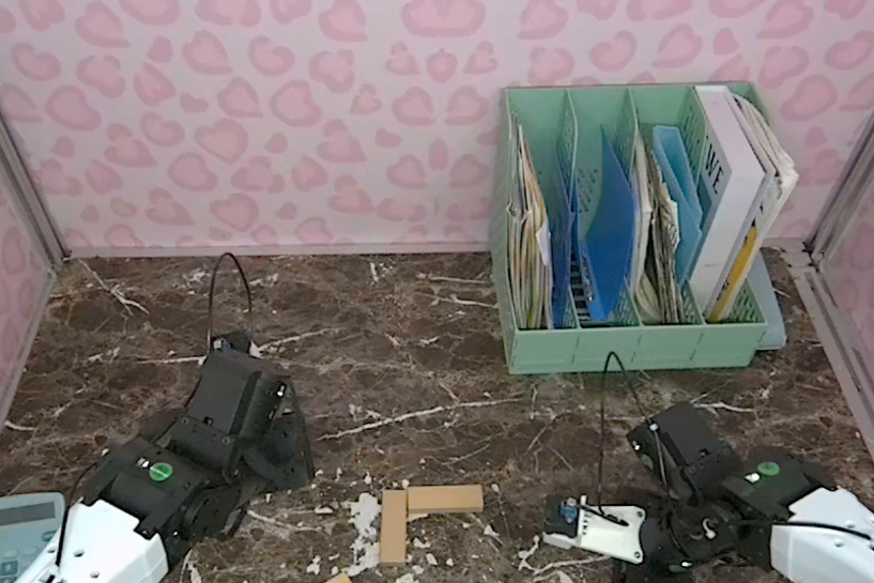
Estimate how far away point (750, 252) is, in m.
1.00
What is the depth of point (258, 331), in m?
1.15
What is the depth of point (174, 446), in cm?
59.6
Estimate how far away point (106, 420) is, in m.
1.05
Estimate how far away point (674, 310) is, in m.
1.06
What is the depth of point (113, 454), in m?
0.56
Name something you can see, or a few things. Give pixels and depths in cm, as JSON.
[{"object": "blue folder in organizer", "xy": [612, 285], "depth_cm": 115.2}, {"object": "white book in organizer", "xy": [722, 266], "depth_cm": 106.0}, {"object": "green file organizer", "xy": [627, 230], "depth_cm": 100.2}]
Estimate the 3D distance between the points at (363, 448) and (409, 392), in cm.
10.4
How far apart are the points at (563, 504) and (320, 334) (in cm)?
50.5
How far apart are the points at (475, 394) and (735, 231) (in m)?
0.39
